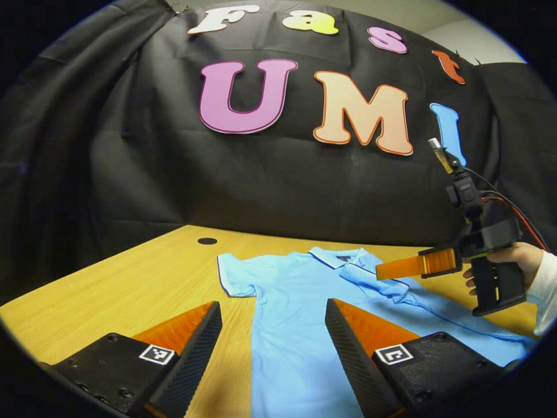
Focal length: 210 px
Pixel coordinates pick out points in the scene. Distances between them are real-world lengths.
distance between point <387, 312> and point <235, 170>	55.3 cm.
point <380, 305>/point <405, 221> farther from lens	Point <405, 221>.
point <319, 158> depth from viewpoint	58.9 cm.
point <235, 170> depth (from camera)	60.7 cm.
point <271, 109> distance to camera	57.2 cm.
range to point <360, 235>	61.8 cm.
